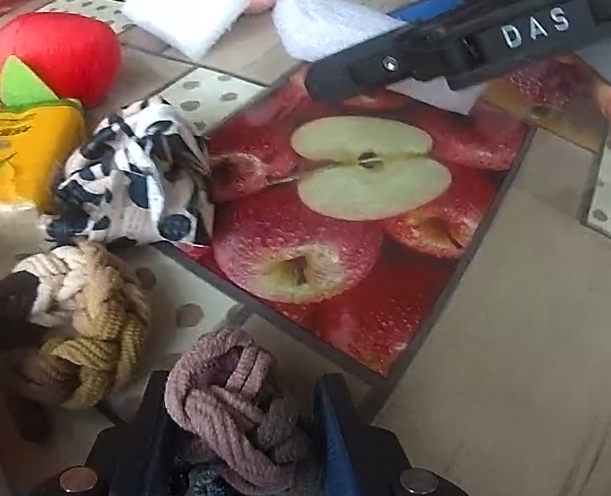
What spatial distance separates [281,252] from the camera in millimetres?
169

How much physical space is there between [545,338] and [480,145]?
96mm

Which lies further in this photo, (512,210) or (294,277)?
(512,210)

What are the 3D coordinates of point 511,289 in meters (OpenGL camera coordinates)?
(0.071, -0.013, -0.160)

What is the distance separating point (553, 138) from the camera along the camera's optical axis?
0.710 ft

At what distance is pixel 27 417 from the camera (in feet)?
0.414

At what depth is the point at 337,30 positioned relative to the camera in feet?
0.603

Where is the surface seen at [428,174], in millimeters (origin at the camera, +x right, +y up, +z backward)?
(50, 30, -196)

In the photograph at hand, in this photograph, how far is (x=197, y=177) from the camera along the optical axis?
158 millimetres

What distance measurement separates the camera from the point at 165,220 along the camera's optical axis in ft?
0.483

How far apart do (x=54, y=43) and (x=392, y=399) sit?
0.640 feet

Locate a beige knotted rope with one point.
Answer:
[81,324]

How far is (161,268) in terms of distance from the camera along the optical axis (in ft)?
0.539

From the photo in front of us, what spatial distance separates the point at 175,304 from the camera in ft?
0.509

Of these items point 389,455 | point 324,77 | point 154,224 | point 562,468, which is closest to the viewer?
point 389,455

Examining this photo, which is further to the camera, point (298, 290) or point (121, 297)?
point (298, 290)

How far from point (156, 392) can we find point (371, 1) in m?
0.307

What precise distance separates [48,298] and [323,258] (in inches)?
3.52
